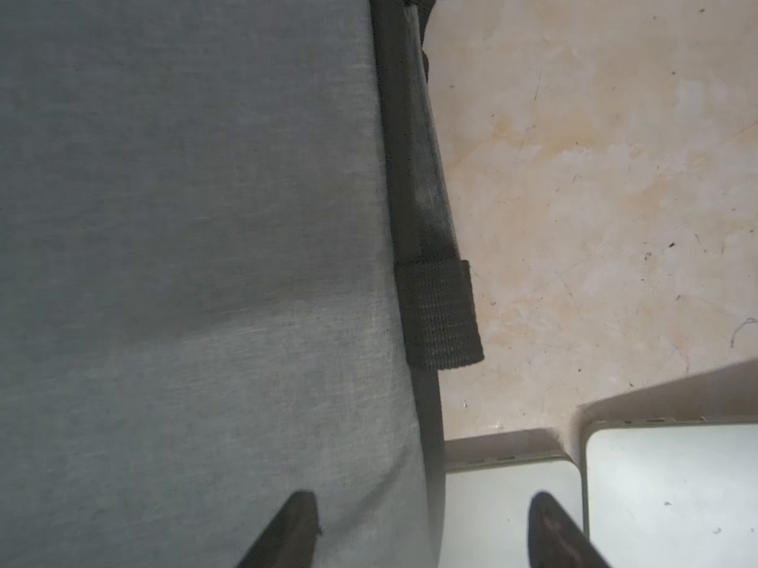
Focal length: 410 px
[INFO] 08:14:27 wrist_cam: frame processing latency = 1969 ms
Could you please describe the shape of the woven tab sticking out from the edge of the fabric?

Roughly rectangular

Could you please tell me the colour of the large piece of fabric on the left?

Grey

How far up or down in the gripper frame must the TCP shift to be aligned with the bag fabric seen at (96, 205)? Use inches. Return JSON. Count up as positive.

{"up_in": 2.1}

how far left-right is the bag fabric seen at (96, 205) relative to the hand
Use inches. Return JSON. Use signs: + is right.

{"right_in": -3.3}

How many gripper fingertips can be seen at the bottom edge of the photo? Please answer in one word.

Two

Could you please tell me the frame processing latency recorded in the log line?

The recorded frame processing latency is 1969 ms.

